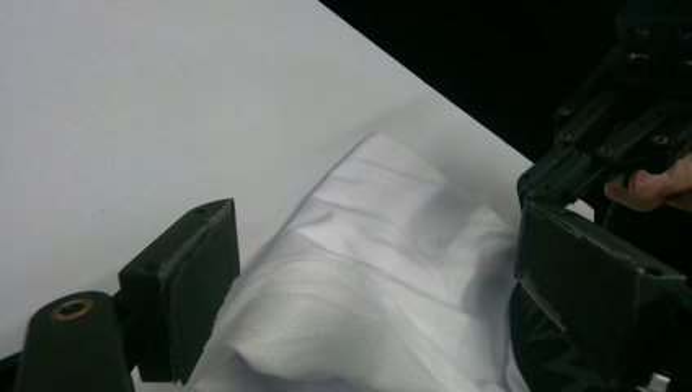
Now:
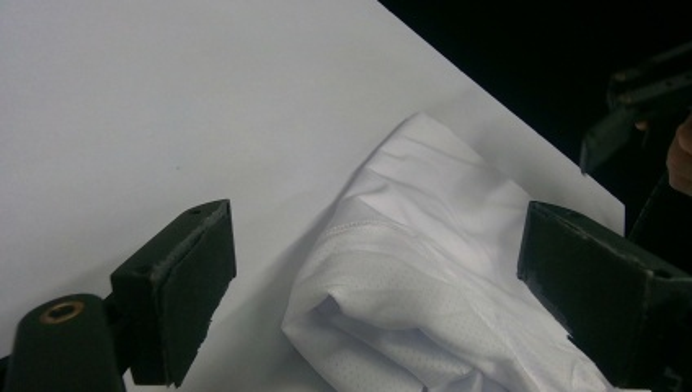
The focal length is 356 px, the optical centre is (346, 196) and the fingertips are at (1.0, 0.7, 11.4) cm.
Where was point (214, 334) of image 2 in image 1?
out of view
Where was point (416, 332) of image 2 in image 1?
[339, 380]
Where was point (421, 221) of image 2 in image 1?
[367, 248]
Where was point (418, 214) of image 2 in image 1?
[364, 242]
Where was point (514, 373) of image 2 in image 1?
out of view
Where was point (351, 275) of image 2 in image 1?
[267, 323]
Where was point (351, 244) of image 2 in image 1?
[276, 285]
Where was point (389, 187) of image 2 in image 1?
[334, 214]
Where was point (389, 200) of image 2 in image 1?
[331, 229]
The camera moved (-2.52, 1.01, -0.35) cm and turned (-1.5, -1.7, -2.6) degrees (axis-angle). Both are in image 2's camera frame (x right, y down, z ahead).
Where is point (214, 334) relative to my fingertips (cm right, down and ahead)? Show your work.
Same point in image 1: out of view, so can't triangulate
Depth by eye: about 12.2 cm
Right of the camera = (x - centre x) * depth / focal length = (214 - 346) * 12.2 / 356 = -4.5 cm
Down from the camera = (y - centre y) * depth / focal length = (334 - 196) * 12.2 / 356 = 4.7 cm
From the fingertips = (right, down, depth) - fingertips = (-4.5, 4.7, 12.2) - (1.0, 0.7, 11.4) = (-5.5, 4.0, 0.8) cm
Between the fingers? no
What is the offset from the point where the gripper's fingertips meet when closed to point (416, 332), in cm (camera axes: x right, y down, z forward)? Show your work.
Same point in image 1: (339, 380)
Lens distortion: small
With the camera's turn undone = (339, 380) rotated by (1.5, 1.7, 2.6) degrees = (342, 368)
Parallax in x = 342 - 416 = -74 px
Pixels from centre = 342 - 346 = -4 px
Depth = (focal length * move right - pixels from centre * move ahead) / parallax = (356 * (-2.52) - (-4) * (-0.35)) / (-74) = (-897.12 - 1.4) / (-74) = -898.52 / (-74) = 12.1 cm
Right of the camera = (x - centre x) * depth / focal length = (416 - 346) * 12.1 / 356 = 2.4 cm
Down from the camera = (y - centre y) * depth / focal length = (332 - 196) * 12.1 / 356 = 4.6 cm
From the fingertips = (right, down, depth) - fingertips = (2.4, 4.6, 12.1) - (1.0, 0.7, 11.4) = (1.4, 3.9, 0.7) cm
Between the fingers? no
